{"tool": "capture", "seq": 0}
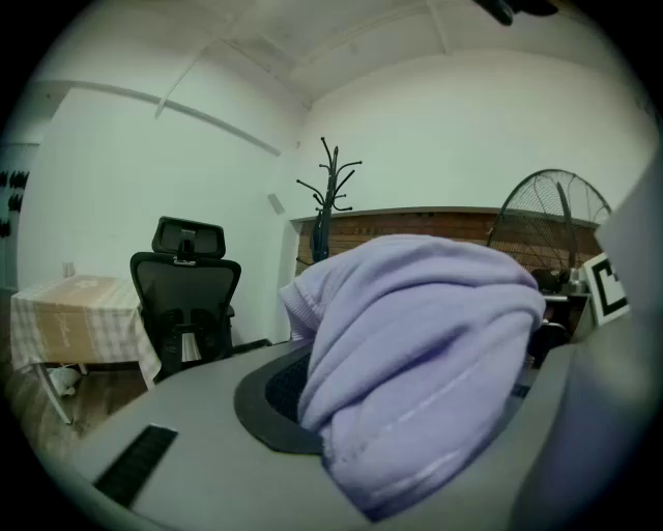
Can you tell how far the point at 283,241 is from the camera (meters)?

1.5 m.

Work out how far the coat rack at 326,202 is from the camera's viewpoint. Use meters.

0.8 m.

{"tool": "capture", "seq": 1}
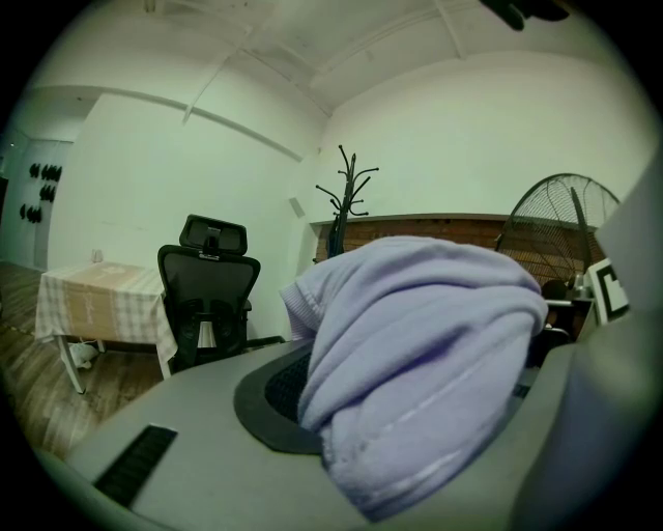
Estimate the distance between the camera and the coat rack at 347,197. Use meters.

0.8 m.

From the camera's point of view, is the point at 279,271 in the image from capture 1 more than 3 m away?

No.

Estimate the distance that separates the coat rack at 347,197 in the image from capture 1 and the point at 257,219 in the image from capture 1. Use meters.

1.0 m.

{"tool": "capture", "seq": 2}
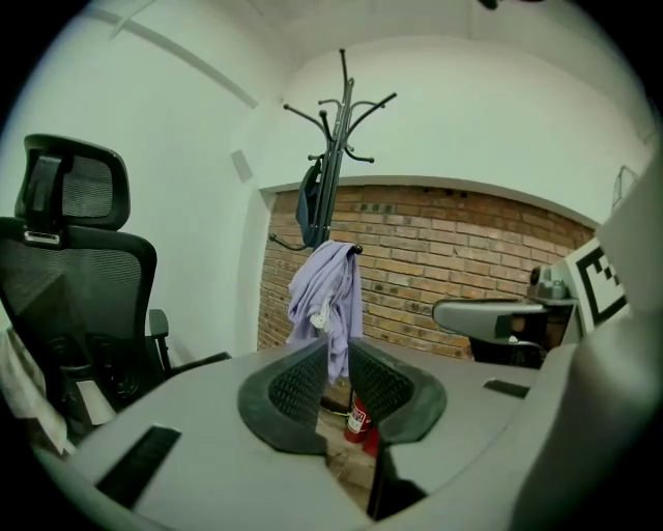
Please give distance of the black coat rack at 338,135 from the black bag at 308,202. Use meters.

0.2 m.

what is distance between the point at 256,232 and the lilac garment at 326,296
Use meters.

1.0 m.

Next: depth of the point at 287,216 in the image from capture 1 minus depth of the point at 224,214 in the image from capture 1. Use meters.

0.4 m.

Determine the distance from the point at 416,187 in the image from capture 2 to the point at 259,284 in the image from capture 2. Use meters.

1.2 m.

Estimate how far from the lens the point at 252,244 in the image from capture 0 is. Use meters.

1.4 m.

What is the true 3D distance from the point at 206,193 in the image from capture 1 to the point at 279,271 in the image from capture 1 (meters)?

1.0 m.

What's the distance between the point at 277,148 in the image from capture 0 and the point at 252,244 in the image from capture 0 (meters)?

1.0 m.

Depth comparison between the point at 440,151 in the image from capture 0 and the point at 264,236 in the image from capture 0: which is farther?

The point at 264,236 in the image from capture 0.

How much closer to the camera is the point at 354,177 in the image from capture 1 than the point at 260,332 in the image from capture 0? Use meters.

0.6 m.

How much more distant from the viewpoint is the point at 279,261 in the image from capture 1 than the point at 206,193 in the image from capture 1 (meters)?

0.6 m.

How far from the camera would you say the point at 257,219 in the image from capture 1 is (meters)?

1.4 m.

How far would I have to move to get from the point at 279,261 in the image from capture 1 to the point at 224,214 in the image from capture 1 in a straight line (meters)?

0.7 m.

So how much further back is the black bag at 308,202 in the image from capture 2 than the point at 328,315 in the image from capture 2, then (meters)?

0.1 m.

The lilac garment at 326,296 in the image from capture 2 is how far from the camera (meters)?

0.3 m.

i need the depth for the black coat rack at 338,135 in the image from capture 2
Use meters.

0.4 m.

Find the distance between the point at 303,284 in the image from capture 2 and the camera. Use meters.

0.3 m.

